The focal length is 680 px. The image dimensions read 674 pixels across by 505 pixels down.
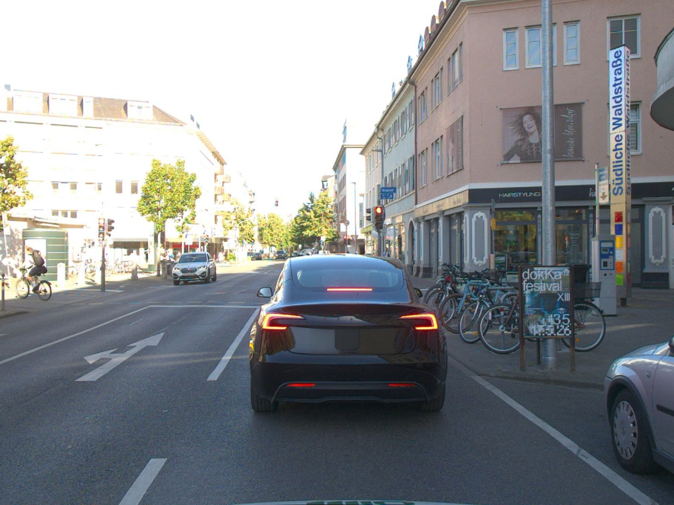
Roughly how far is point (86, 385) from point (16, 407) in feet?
3.63

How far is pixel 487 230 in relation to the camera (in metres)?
27.2

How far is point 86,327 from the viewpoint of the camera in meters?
14.2

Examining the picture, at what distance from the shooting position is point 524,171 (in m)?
26.9

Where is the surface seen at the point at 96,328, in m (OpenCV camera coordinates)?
(-4.95, 1.50, 13.90)

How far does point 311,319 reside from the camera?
5636mm

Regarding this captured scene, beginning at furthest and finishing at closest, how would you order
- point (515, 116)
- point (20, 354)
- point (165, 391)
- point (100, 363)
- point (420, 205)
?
point (420, 205), point (515, 116), point (20, 354), point (100, 363), point (165, 391)

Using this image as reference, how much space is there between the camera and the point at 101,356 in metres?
9.96

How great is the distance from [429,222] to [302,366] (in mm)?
32283

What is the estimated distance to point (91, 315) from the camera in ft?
55.6

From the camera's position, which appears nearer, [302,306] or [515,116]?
[302,306]

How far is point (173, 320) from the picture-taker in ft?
49.8

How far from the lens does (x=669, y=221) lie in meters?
25.4

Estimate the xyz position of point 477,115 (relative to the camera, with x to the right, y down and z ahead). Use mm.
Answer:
(5663, -5250, 27405)

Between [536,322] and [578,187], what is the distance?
19121 millimetres

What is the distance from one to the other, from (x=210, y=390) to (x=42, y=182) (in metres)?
77.5

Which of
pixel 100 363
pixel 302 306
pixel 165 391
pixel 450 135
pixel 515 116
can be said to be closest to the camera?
pixel 302 306

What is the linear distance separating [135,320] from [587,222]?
18459mm

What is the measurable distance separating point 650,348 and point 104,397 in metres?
5.24

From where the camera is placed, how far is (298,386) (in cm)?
571

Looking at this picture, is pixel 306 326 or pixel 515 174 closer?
pixel 306 326

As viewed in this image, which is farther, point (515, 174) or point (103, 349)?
point (515, 174)

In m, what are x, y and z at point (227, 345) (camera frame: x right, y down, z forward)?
(-1.75, 1.42, 10.85)
